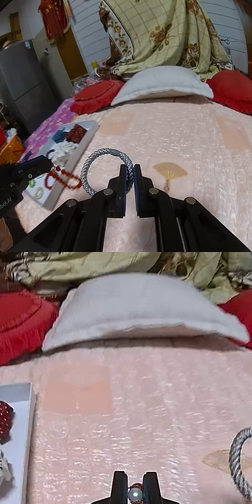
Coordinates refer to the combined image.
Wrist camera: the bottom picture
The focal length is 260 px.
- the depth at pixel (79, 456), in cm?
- About 31cm from the camera.
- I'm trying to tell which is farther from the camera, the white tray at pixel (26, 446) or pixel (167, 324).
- I'd go with pixel (167, 324).
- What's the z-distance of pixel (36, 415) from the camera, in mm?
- About 370mm.
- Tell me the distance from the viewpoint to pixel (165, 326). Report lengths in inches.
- Close to 20in.
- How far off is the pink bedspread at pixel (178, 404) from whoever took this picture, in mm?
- About 397mm.
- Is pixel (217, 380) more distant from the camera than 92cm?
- No.
